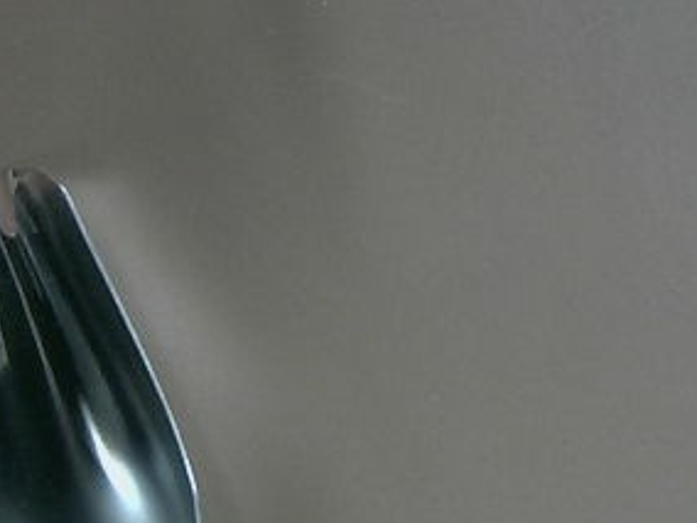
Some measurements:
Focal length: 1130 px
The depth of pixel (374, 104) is 12.5 in.
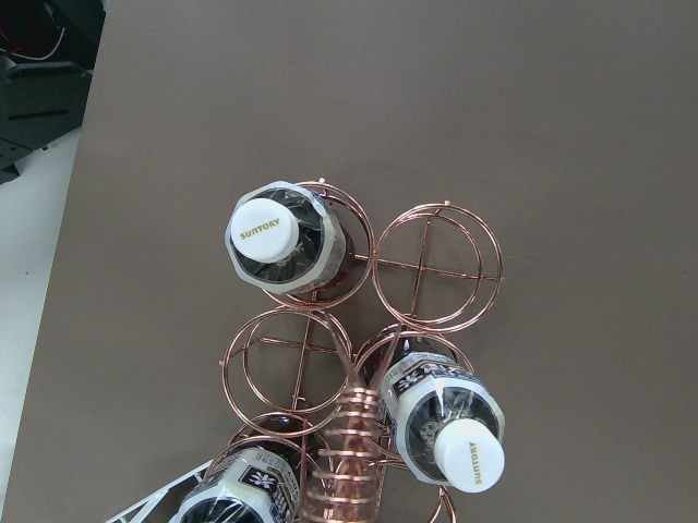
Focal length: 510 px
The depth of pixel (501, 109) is 17.9 in.
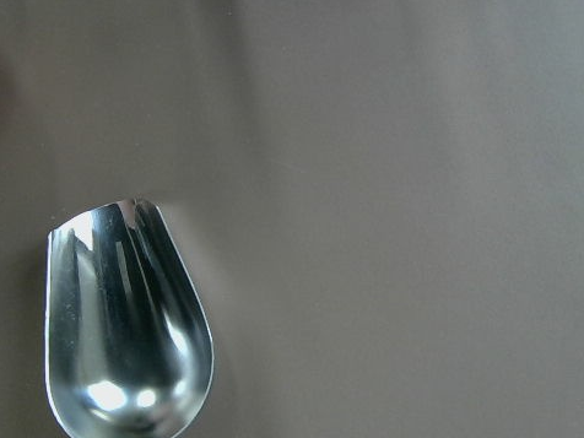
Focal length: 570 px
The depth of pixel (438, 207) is 13.9 in.
